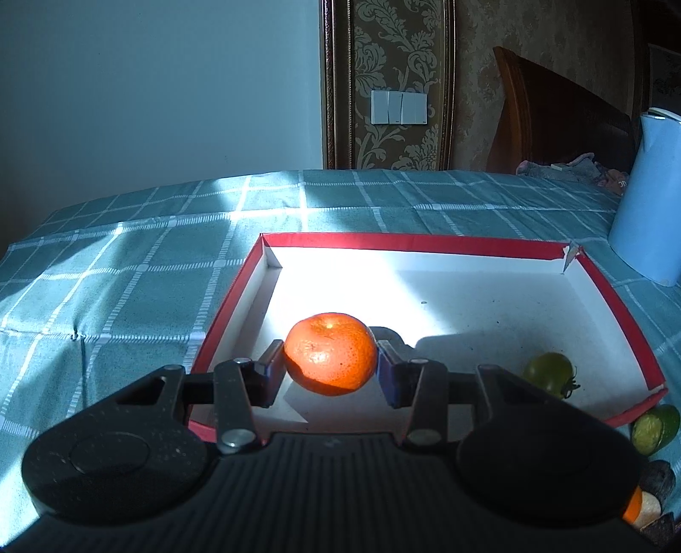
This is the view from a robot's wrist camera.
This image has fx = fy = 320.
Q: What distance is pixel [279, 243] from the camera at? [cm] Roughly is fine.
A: 28 cm
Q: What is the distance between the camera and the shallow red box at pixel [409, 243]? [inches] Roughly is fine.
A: 11 in
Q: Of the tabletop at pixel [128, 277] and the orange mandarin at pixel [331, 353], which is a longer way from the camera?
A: the tabletop
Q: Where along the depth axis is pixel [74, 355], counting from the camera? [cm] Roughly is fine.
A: 19 cm
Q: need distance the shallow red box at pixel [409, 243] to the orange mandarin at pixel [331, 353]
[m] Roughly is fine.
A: 0.17 m
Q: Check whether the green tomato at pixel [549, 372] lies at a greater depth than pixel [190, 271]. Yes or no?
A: no
